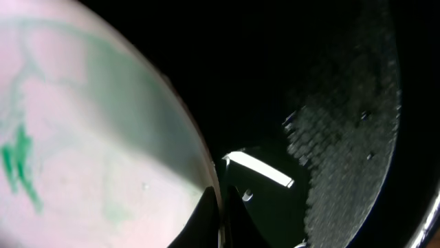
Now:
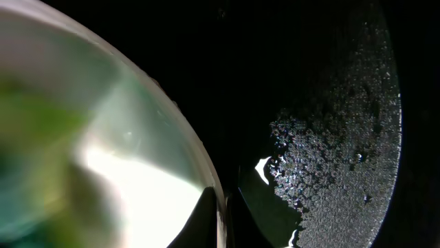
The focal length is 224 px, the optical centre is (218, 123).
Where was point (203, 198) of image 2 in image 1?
on the gripper
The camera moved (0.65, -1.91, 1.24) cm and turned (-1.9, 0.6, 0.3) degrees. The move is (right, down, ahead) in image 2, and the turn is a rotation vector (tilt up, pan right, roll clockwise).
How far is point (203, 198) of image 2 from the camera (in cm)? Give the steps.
Same point in image 1: it moves with the camera, so can't triangulate
Depth by eye ~ 8.1 cm
